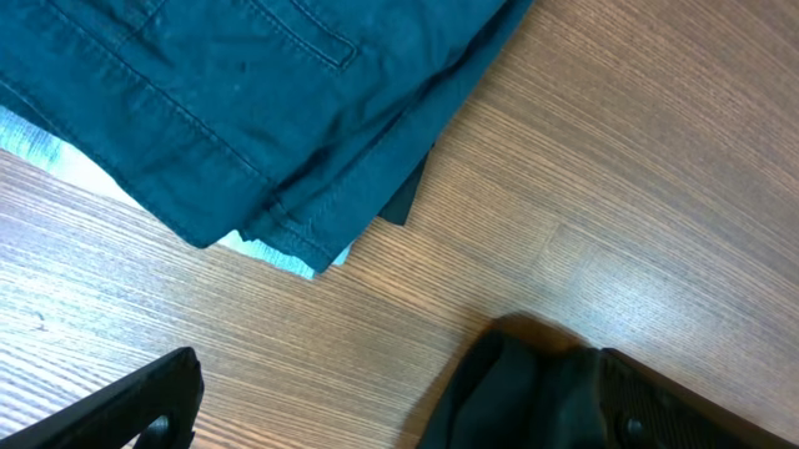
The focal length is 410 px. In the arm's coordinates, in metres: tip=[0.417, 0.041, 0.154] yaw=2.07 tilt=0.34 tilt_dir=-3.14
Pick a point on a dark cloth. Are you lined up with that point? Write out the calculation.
Dark cloth: at (259, 110)
Going straight down, the gripper lands at: (356, 236)
Error right in the image ≈ -0.043 m
Error up in the image ≈ 0.068 m
Image right, in the arm's axes = (cos(yaw), sin(yaw)) = (cos(2.07), sin(2.07)) = (-0.479, 0.878)
Image up, in the arm's axes = (-sin(yaw), cos(yaw)) = (-0.878, -0.479)
Move = error right × image right + error up × image up = -0.043 × (-0.479, 0.878) + 0.068 × (-0.878, -0.479) = (-0.039, -0.070) m
New position = tip + move = (0.417, 0.041) + (-0.039, -0.070) = (0.378, -0.029) m
Length of the move = √((-0.039)² + (-0.070)²) = 0.080 m
Lined up (within 0.02 m)? 0.080 ≥ 0.02, so no
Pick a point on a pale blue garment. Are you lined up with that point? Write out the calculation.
Pale blue garment: at (29, 142)
Going straight down, the gripper lands at: (356, 236)
Error right in the image ≈ -0.162 m
Error up in the image ≈ 0.055 m
Image right, in the arm's axes = (cos(yaw), sin(yaw)) = (cos(2.07), sin(2.07)) = (-0.479, 0.878)
Image up, in the arm's axes = (-sin(yaw), cos(yaw)) = (-0.878, -0.479)
Move = error right × image right + error up × image up = -0.162 × (-0.479, 0.878) + 0.055 × (-0.878, -0.479) = (0.029, -0.169) m
New position = tip + move = (0.417, 0.041) + (0.029, -0.169) = (0.446, -0.128) m
Length of the move = √(0.029² + (-0.169)²) = 0.171 m
Lined up (within 0.02 m)? 0.171 ≥ 0.02, so no
